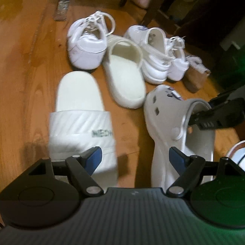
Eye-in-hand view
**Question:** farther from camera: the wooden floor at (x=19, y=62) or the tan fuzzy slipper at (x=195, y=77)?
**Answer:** The tan fuzzy slipper

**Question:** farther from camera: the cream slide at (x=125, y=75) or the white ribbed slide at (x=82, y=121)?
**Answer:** The cream slide

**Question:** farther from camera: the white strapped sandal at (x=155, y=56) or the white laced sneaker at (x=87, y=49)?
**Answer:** The white strapped sandal

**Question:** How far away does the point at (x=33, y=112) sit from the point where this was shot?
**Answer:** 22.8 cm

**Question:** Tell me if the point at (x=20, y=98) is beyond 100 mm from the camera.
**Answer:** Yes

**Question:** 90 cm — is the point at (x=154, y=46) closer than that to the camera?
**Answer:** Yes

